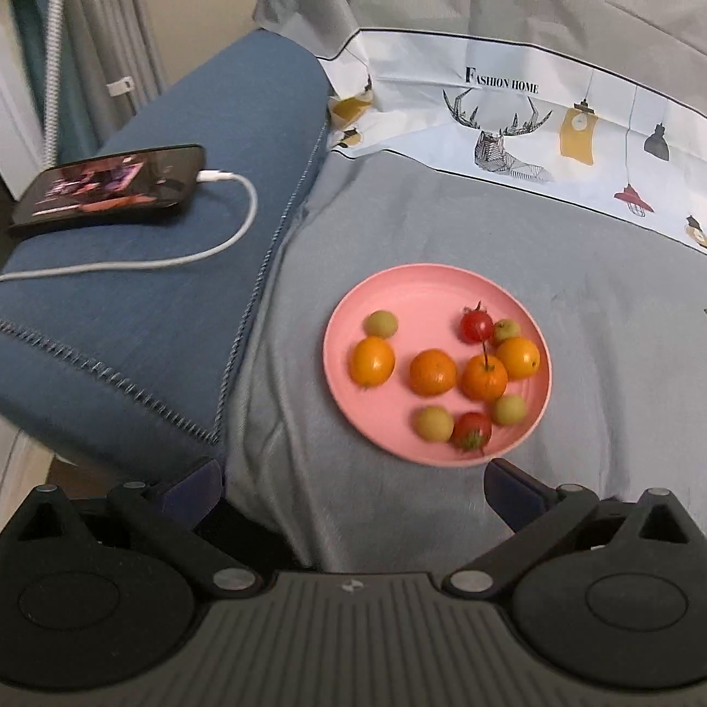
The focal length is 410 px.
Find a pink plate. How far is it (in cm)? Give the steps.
Position in the image: (427, 298)
Endpoints: (333, 313), (541, 417)
Size in pixels = sqrt((541 - 333)^2 + (417 - 313)^2) = 233 px
Real size ≈ 19.9 cm
Distance from the camera = focal length * real size / size in pixels = 410 * 19.9 / 233 = 35.0 cm
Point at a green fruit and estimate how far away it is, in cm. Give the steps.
Position in the image: (382, 325)
Endpoints: (364, 320), (397, 326)
Size in pixels = sqrt((397 - 364)^2 + (326 - 320)^2) = 34 px
Real size ≈ 3.0 cm
Distance from the camera = focal length * real size / size in pixels = 410 * 3.0 / 34 = 36.2 cm
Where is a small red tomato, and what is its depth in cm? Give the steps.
Position in the image: (473, 430)
Endpoints: (466, 451), (478, 412)
Size in pixels = sqrt((478 - 466)^2 + (451 - 412)^2) = 41 px
Real size ≈ 3.1 cm
Distance from the camera = focal length * real size / size in pixels = 410 * 3.1 / 41 = 31.0 cm
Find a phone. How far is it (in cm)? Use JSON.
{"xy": [137, 185], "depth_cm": 23.1}
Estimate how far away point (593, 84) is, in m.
0.46
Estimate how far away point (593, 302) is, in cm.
40.0
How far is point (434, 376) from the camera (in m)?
0.32
